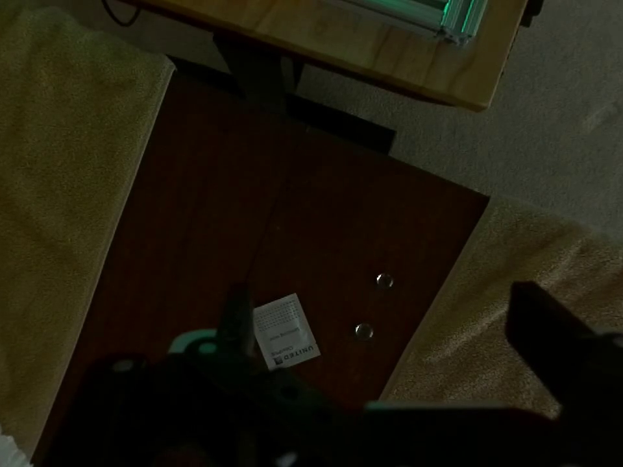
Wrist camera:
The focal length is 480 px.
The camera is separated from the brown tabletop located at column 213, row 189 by 54.5cm.
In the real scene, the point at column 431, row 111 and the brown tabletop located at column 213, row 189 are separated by 88.9cm, point to point.
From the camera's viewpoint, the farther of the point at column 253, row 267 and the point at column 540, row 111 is the point at column 540, row 111.
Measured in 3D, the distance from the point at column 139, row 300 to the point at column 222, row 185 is 16.9cm.
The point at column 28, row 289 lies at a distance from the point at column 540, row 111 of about 124.8cm.
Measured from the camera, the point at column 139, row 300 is 55.6cm away.
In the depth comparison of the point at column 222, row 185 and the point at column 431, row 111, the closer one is the point at column 222, row 185.
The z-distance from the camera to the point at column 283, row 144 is 54.1cm.
